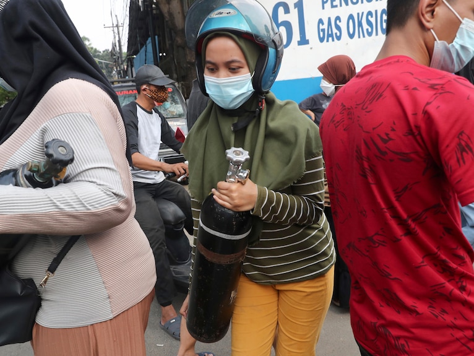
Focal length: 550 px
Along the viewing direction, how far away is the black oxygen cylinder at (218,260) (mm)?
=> approximately 1664 mm
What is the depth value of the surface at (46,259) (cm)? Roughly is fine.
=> approximately 159 cm
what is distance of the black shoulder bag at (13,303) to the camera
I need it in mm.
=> approximately 1600 mm
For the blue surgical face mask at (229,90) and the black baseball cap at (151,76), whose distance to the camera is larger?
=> the black baseball cap
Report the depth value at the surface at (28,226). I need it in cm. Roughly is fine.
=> approximately 143 cm
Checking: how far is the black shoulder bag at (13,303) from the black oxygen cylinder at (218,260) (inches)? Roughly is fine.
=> approximately 24 in
